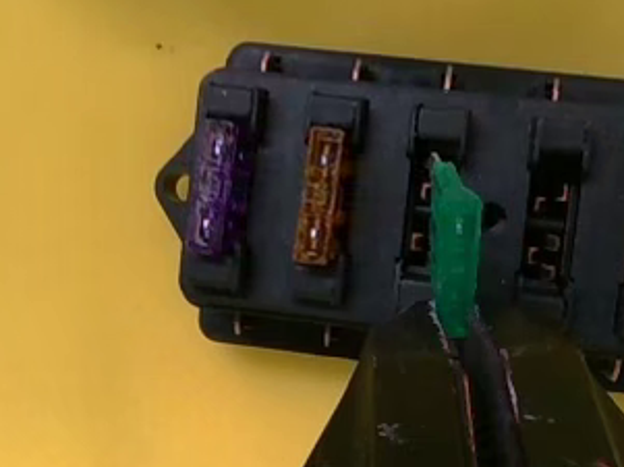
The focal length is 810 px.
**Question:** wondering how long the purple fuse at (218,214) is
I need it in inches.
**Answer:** 0.8 inches

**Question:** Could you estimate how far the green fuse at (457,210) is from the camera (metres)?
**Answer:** 0.101 metres

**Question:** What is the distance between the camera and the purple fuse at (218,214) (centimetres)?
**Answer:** 11.5 centimetres

